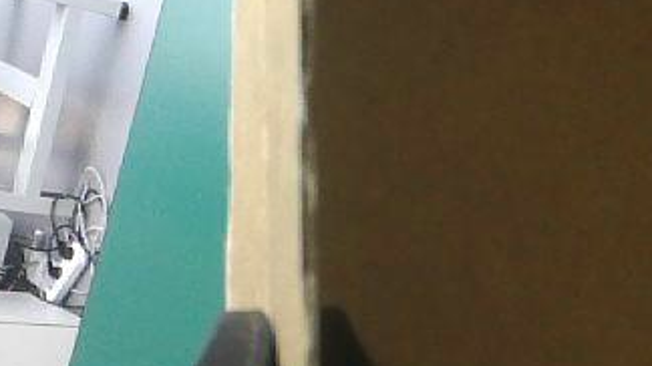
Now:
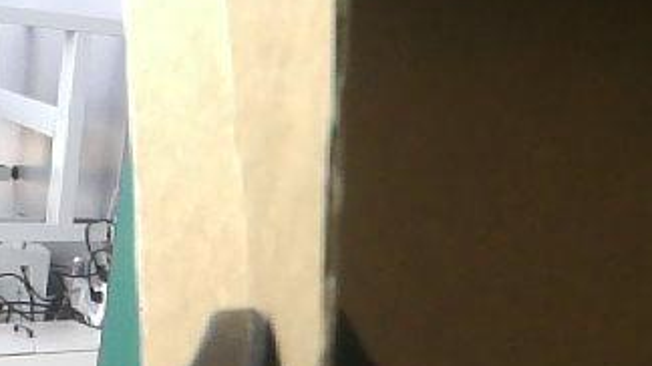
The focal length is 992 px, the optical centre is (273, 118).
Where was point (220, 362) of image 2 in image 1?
on the gripper
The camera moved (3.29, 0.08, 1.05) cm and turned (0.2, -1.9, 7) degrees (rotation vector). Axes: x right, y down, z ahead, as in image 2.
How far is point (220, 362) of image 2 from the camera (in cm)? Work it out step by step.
In image 1: it moves with the camera, so can't triangulate
Estimated depth: about 10.1 cm
